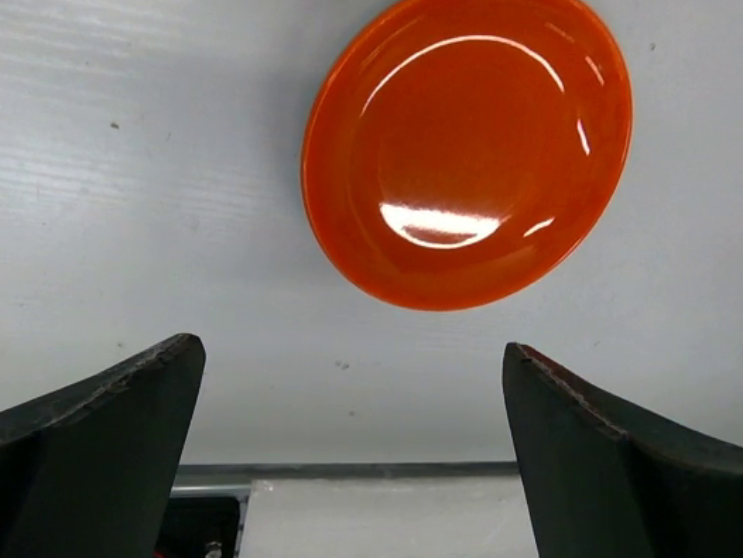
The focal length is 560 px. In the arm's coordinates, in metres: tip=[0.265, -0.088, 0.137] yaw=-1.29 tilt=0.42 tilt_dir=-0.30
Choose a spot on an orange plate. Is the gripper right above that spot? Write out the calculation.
Orange plate: pixel (466, 143)
Going straight down, the gripper lands at: (300, 207)
Gap right in the picture ≈ 0.077 m
Gap up in the picture ≈ 0.019 m
Picture right, in the arm's axes = (cos(yaw), sin(yaw)) = (cos(-1.29), sin(-1.29)) = (0.277, -0.961)
Picture up, in the arm's axes = (-sin(yaw), cos(yaw)) = (0.961, 0.277)
Move = gap right × picture right + gap up × picture up = 0.077 × (0.277, -0.961) + 0.019 × (0.961, 0.277) = (0.040, -0.069) m
New position = tip + move = (0.265, -0.088) + (0.040, -0.069) = (0.305, -0.157) m
Distance to move = √(0.040² + (-0.069)²) = 0.080 m
Lined up (within 0.02 m)? 0.080 ≥ 0.02, so no
